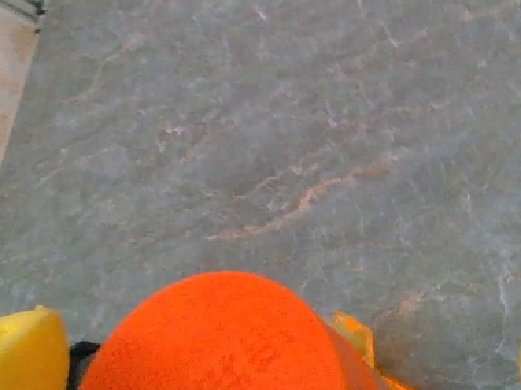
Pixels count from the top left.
(1) How far do the arm's fingertips sit from the cap at [213, 374] (cm)?
Solution: 1.6 cm.
